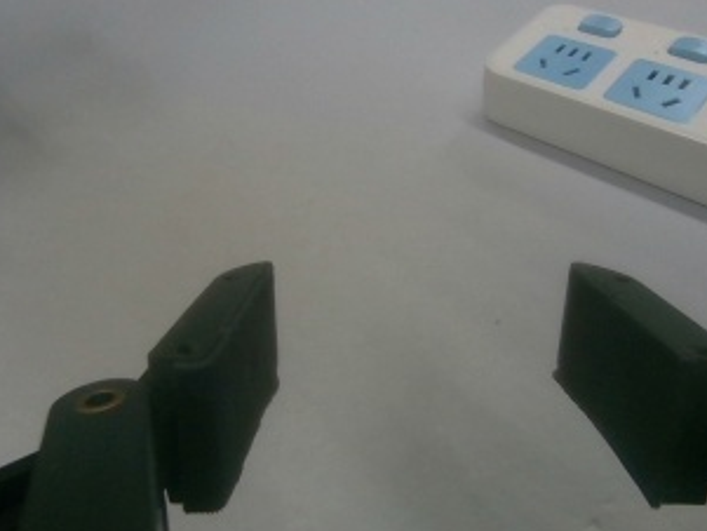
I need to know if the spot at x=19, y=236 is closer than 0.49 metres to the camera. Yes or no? Yes.
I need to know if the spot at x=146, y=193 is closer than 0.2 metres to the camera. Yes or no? No.
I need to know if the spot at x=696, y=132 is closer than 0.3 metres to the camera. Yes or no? Yes.
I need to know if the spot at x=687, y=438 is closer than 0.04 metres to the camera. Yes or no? No.
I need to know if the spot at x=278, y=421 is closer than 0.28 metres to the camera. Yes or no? Yes.
